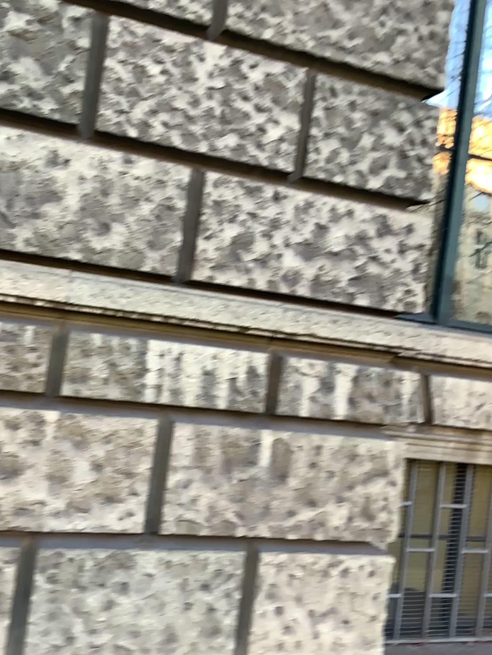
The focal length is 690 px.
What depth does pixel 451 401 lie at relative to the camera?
355 cm

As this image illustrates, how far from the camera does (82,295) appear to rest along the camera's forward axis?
2578 mm

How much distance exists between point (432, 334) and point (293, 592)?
1.29 meters

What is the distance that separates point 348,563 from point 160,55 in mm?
2247

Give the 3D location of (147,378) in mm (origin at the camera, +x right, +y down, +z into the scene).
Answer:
(-385, 202, 2684)

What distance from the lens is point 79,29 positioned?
2569mm

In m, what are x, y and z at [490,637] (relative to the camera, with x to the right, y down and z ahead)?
(1.36, 1.72, 3.88)

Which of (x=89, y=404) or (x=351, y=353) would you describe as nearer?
(x=89, y=404)

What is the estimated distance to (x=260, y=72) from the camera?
2.81m

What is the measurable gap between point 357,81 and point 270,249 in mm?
842

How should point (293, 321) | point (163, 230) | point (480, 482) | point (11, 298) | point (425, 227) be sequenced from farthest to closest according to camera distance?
1. point (480, 482)
2. point (425, 227)
3. point (293, 321)
4. point (163, 230)
5. point (11, 298)

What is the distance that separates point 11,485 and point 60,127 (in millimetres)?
1347

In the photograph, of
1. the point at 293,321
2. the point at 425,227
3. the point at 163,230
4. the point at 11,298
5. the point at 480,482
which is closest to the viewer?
the point at 11,298

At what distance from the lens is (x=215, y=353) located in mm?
2790

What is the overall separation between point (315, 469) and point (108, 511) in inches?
34.6

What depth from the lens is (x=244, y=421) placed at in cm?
285

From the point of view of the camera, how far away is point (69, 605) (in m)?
2.63

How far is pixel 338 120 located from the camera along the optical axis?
293 cm

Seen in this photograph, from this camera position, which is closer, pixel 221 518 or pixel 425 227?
pixel 221 518

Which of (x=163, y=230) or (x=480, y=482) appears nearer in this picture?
(x=163, y=230)

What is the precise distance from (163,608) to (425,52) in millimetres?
2635

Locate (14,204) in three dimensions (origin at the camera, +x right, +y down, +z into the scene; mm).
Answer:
(-847, -450, 2494)

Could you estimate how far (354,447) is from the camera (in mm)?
2985
